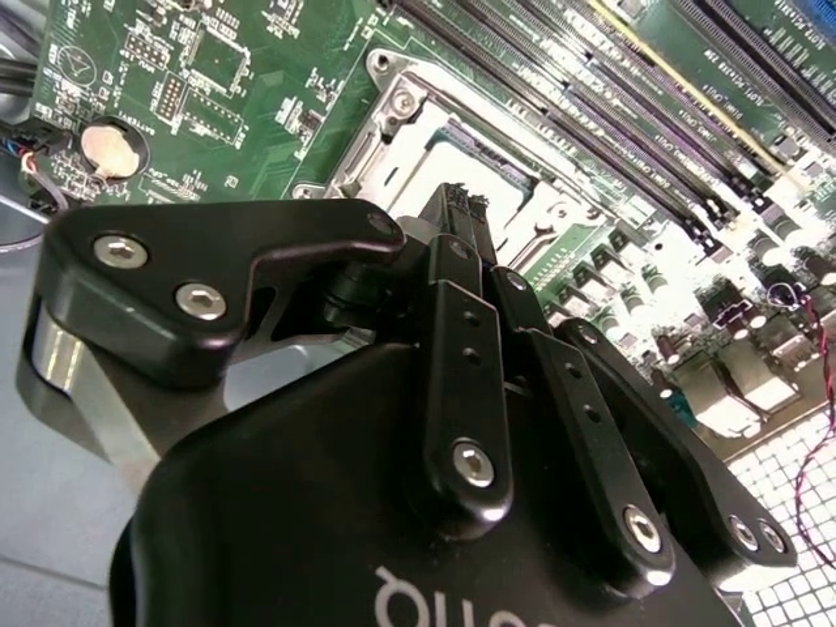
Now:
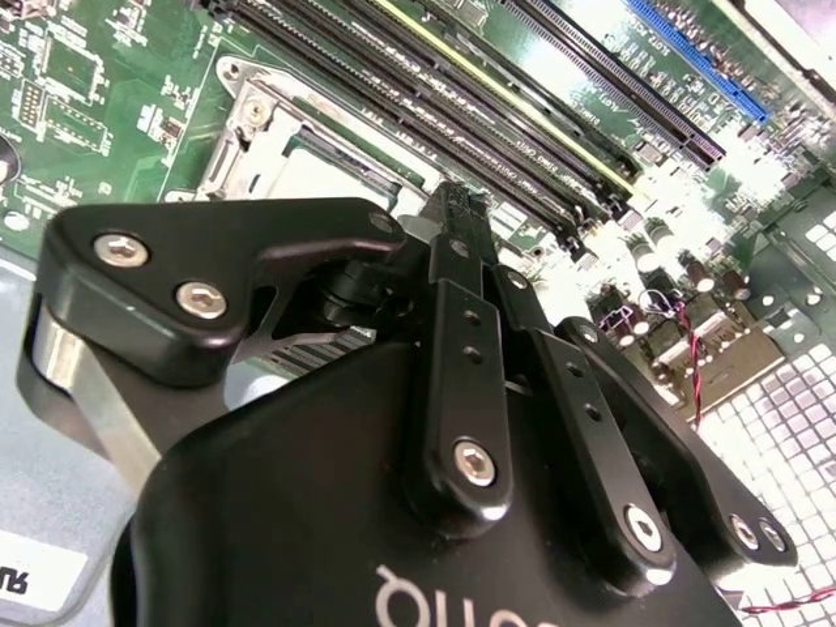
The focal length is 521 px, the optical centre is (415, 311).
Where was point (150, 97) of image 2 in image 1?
[293, 89]
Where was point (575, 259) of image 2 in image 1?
[709, 252]
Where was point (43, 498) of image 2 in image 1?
hidden
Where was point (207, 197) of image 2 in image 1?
[339, 190]
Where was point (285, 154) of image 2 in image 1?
[427, 147]
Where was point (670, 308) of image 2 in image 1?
[796, 302]
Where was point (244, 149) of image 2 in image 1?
[386, 142]
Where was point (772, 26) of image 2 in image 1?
out of view
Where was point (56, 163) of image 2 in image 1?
[186, 156]
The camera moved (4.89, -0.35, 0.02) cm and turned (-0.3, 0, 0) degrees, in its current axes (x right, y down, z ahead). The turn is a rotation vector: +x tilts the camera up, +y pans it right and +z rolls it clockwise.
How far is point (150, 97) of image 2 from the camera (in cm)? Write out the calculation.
Match in image 1: (293, 89)
Lens distortion: small
Corrected for the turn = (293, 89) rotated by (0.3, 0, 0) degrees = (293, 86)
Shift in x = 293 - 150 = 143 px
Pixels from centre = 293 - 415 = -122 px
Depth = (focal length · move right - pixels from centre · move ahead) / shift = (521 · 4.89 - (-122) · 0.02) / 143 = (2547.69 - (-2.44)) / 143 = 2550.13 / 143 = 17.8 cm
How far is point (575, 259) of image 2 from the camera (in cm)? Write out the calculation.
Match in image 1: (709, 252)
Lens distortion: small
Corrected for the turn = (709, 252) rotated by (0.3, 0, 0) degrees = (709, 249)
Shift in x = 709 - 575 = 134 px
Pixels from centre = 709 - 415 = 294 px
Depth = (focal length · move right - pixels from centre · move ahead) / shift = (521 · 4.89 - 294 · 0.02) / 134 = (2547.69 - 5.88) / 134 = 2541.81 / 134 = 19.0 cm
